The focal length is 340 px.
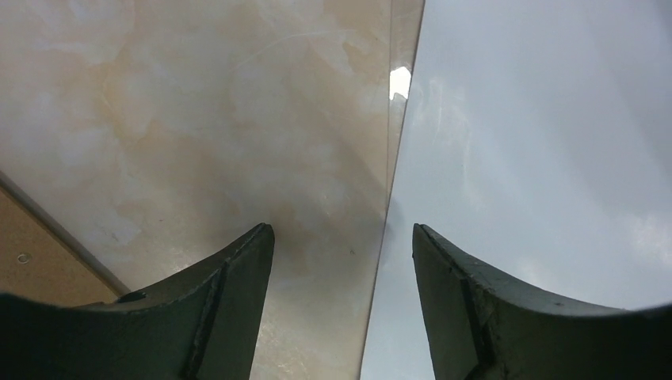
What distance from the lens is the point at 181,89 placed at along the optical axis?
0.455ft

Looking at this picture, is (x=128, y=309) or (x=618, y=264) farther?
(x=618, y=264)

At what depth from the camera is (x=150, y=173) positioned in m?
0.140

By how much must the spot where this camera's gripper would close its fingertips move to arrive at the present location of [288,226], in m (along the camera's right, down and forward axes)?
(-0.024, -0.003, 0.006)

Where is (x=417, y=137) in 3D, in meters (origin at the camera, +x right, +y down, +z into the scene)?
(0.036, -0.025, 0.162)

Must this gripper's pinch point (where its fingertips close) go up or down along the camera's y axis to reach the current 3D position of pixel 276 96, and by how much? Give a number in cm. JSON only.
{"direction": "up", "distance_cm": 5.9}

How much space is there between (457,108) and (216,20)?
11.4cm

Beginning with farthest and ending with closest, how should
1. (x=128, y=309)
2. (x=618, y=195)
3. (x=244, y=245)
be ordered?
(x=618, y=195) → (x=244, y=245) → (x=128, y=309)

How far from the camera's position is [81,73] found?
130 millimetres

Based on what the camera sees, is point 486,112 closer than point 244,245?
No

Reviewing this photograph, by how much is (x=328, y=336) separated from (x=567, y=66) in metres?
0.182

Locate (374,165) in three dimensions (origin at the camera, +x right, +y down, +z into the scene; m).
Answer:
(0.015, -0.012, 0.160)

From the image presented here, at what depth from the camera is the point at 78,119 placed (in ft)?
0.433

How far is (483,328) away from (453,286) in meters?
0.020

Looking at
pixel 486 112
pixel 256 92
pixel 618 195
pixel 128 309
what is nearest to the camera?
pixel 128 309

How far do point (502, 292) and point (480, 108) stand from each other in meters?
0.113

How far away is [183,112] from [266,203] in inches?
2.01

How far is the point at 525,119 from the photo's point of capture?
17.3 cm

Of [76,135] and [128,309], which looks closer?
[128,309]

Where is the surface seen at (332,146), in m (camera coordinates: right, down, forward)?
(-0.004, -0.019, 0.155)

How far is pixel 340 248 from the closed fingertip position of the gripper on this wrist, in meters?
0.015

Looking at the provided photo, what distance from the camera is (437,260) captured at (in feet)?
0.373

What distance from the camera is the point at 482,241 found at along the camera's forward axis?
17.7cm

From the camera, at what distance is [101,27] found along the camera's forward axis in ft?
0.427

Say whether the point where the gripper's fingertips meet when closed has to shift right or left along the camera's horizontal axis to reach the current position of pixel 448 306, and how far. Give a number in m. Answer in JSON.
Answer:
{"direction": "right", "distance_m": 0.032}

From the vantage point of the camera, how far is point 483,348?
77mm

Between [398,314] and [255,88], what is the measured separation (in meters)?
0.128
